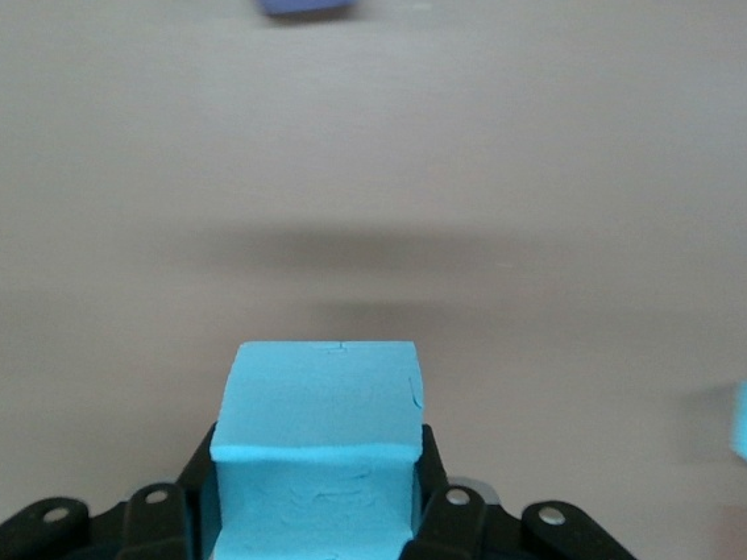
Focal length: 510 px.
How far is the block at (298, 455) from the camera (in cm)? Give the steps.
Actual size ≈ 5.4 cm
Opposite edges: (212, 455), (419, 455)
Size in pixels = 419 - 212 = 207 px
Distance = focal length · actual size / size in pixels = 510 · 5.4 / 207 = 13.3 cm
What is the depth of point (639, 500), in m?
0.409
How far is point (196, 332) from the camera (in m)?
0.365
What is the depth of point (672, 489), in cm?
40.8
